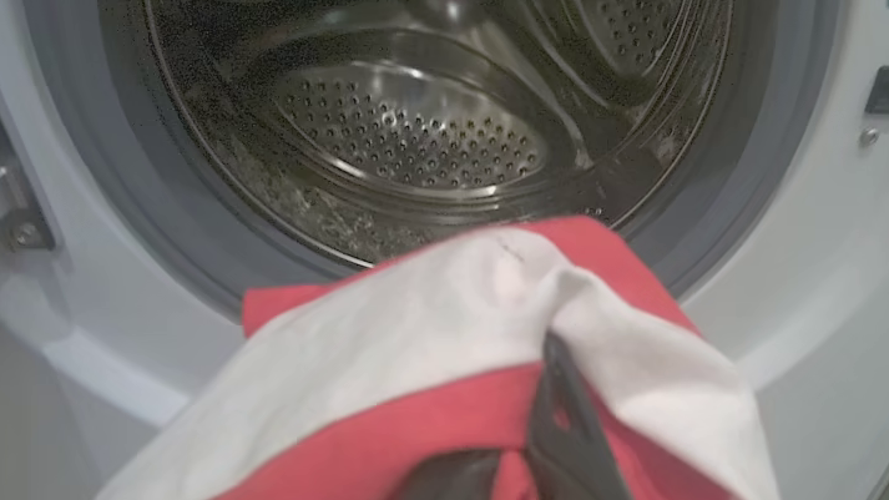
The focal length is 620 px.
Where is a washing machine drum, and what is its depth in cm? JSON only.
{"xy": [461, 35], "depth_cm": 62.8}
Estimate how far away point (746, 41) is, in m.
0.283
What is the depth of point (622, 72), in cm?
63.2
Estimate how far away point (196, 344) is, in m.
0.334
